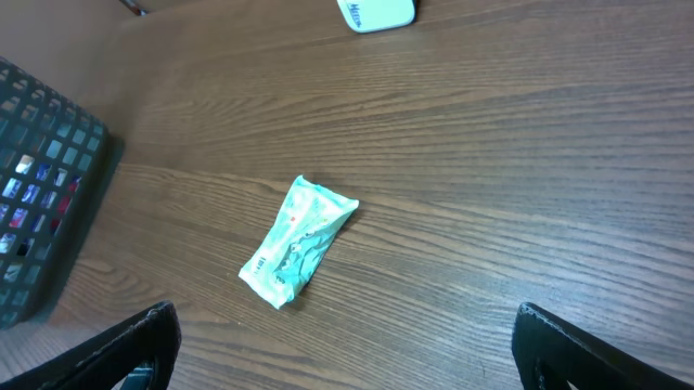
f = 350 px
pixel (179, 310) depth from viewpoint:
0.417 m
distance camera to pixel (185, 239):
0.457 m
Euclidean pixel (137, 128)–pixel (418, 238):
0.573 m
